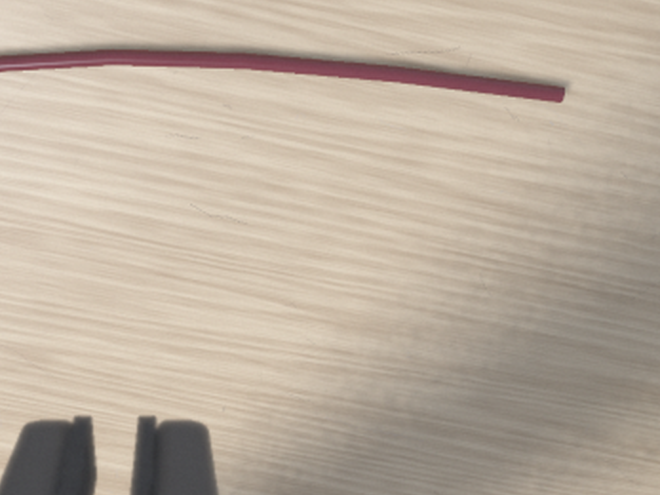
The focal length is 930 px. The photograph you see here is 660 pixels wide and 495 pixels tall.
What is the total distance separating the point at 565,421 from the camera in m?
0.410

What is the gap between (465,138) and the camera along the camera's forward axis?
1.099ft

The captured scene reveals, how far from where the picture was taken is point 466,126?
33.3 cm

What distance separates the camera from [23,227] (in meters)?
0.338

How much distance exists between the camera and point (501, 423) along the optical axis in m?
0.408

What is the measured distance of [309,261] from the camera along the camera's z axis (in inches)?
14.04
